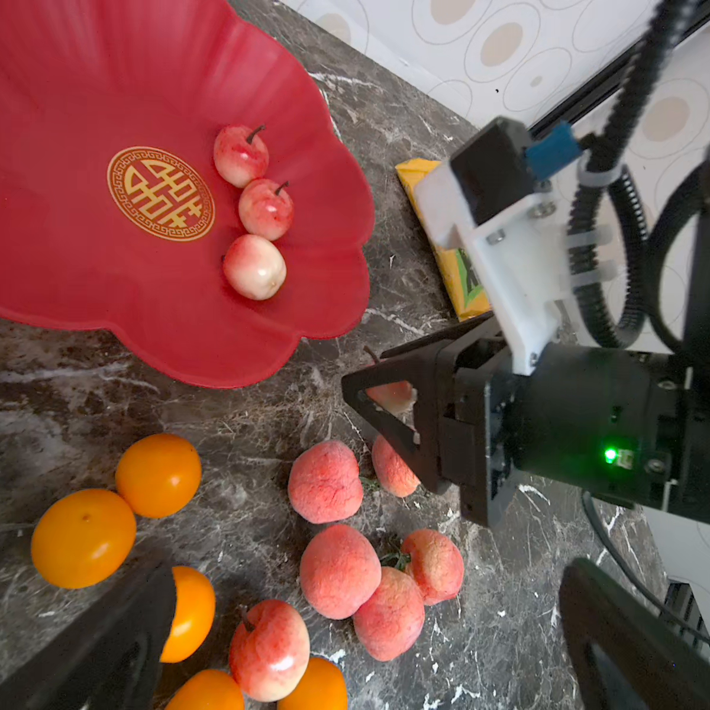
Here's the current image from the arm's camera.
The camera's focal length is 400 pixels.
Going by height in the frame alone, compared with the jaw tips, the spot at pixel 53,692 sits lower.
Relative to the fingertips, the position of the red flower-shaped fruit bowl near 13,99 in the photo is higher.
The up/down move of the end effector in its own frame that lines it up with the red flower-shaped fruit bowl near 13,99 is 4 inches up.
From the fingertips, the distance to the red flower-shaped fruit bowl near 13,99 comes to 10 inches.
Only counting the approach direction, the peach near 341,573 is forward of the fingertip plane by 3 inches.
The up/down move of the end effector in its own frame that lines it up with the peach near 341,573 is 4 inches down.
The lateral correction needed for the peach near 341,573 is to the left.
